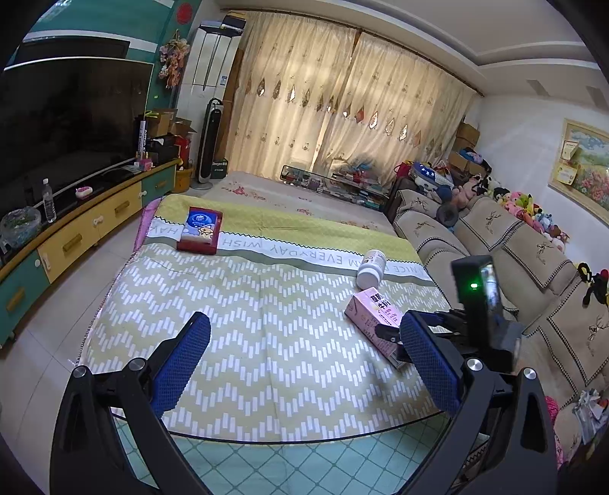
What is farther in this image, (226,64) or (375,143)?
(375,143)

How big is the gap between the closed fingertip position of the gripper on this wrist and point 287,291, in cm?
21.9

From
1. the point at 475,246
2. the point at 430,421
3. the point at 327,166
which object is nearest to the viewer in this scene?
the point at 430,421

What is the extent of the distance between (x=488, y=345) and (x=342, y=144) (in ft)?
9.77

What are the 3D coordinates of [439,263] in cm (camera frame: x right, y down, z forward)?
(92.8, 8.8, 140.9)

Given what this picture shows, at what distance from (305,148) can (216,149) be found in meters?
1.11

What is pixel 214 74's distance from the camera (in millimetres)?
1837

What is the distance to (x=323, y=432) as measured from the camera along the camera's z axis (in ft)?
0.60

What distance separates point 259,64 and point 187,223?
2.84 metres

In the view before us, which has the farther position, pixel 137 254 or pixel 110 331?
pixel 137 254

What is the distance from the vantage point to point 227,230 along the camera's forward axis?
1.405 feet

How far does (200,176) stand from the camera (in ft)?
7.38

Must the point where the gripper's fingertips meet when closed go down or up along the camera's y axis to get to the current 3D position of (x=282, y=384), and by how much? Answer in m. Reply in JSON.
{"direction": "down", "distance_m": 0.108}

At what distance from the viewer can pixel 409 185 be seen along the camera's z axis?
2296 millimetres

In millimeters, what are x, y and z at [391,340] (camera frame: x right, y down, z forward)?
(105, 107, 251)

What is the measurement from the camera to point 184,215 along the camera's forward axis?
412 mm

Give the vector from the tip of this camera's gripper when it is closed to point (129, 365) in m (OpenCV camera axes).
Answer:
(-0.060, 0.005, -0.073)

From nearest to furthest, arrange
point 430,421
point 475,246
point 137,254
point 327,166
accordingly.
point 430,421, point 137,254, point 475,246, point 327,166

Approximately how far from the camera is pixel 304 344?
0.902 feet

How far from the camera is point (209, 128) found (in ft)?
6.58

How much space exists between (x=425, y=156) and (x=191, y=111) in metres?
2.89

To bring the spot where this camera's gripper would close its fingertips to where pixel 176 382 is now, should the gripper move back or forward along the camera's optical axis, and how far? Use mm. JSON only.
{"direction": "back", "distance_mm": 62}

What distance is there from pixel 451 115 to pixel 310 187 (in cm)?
217.3

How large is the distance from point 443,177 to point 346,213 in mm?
1210

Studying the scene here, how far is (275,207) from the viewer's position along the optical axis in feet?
6.28

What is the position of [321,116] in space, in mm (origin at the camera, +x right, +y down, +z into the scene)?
(229, -1655, 2551)

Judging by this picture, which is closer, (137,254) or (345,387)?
(345,387)
